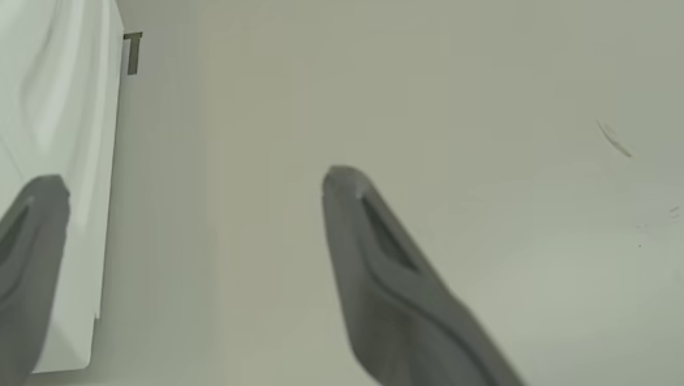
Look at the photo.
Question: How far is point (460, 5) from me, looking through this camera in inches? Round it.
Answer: 29

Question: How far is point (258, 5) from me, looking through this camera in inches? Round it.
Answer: 29

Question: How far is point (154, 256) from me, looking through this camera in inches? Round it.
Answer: 21

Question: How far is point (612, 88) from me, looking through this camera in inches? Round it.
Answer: 26

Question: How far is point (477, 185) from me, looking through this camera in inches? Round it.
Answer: 23

